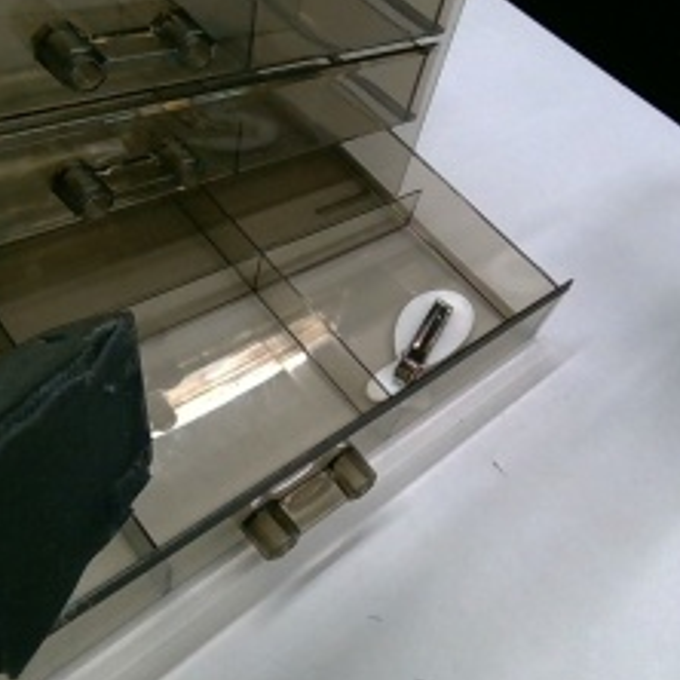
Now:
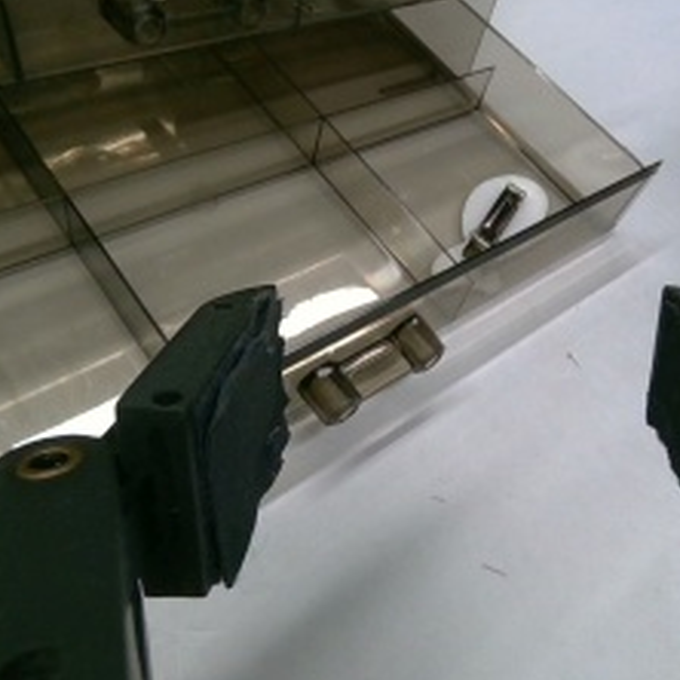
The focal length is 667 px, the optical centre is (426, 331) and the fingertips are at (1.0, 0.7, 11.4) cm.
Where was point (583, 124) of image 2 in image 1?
[499, 242]
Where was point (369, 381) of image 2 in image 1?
[306, 513]
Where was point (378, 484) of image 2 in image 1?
[318, 608]
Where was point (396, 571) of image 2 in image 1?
out of view
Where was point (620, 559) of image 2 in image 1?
[542, 662]
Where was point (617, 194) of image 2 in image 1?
[536, 311]
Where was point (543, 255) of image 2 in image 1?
[471, 368]
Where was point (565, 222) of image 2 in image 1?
[490, 343]
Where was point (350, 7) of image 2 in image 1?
[284, 153]
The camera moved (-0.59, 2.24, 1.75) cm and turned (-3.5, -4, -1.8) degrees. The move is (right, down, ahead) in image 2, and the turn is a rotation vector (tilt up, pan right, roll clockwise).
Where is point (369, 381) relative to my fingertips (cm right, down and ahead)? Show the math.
In image 1: (306, 513)
Lens distortion: small
Corrected for the turn = (306, 513) rotated by (3.5, 4, 1.8) degrees = (350, 465)
Shift in y = 465 - 381 = 84 px
Pixels from centre = 465 - 331 = 134 px
Depth = (focal length * move down - pixels from centre * move ahead) / shift = (667 * 2.24 - 134 * 1.75) / 84 = (1494.08 - 234.5) / 84 = 1259.58 / 84 = 15.0 cm
Right of the camera = (x - centre x) * depth / focal length = (369 - 426) * 15.0 / 667 = -1.3 cm
Down from the camera = (y - centre y) * depth / focal length = (381 - 331) * 15.0 / 667 = 1.1 cm
From the fingertips = (right, down, depth) - fingertips = (-1.3, 1.1, 15.0) - (1.0, 0.7, 11.4) = (-2.3, 0.4, 3.6) cm
Between the fingers? no
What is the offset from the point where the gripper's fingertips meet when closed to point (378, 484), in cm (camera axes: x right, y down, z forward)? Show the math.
In image 1: (318, 608)
Lens distortion: small
Corrected for the turn = (318, 608) rotated by (3.5, 4, 1.8) degrees = (360, 556)
Shift in y = 556 - 484 = 72 px
Pixels from centre = 556 - 331 = 225 px
Depth = (focal length * move down - pixels from centre * move ahead) / shift = (667 * 2.24 - 225 * 1.75) / 72 = (1494.08 - 393.75) / 72 = 1100.33 / 72 = 15.3 cm
Right of the camera = (x - centre x) * depth / focal length = (378 - 426) * 15.3 / 667 = -1.1 cm
Down from the camera = (y - centre y) * depth / focal length = (484 - 331) * 15.3 / 667 = 3.5 cm
From the fingertips = (right, down, depth) - fingertips = (-1.1, 3.5, 15.3) - (1.0, 0.7, 11.4) = (-2.1, 2.8, 3.9) cm
Between the fingers? no
